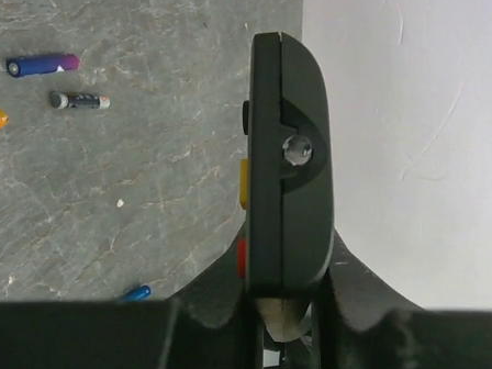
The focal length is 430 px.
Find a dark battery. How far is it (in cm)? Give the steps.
Pixel: (59, 99)
Endpoints: (49, 99), (109, 101)
Size in pixels = √((109 − 49)² + (101 − 99)²) = 60 px
Real size ≈ 4.0 cm
Distance = focal length × real size / size in pixels = 430 × 4.0 / 60 = 28.7 cm
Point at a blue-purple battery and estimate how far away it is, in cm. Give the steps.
Pixel: (44, 65)
Endpoints: (7, 68), (78, 61)
Size in pixels = √((78 − 7)² + (68 − 61)²) = 71 px
Real size ≈ 4.2 cm
Distance = focal length × real size / size in pixels = 430 × 4.2 / 71 = 25.4 cm
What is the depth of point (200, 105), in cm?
43.9
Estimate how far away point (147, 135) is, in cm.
36.1
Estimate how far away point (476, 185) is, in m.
0.741
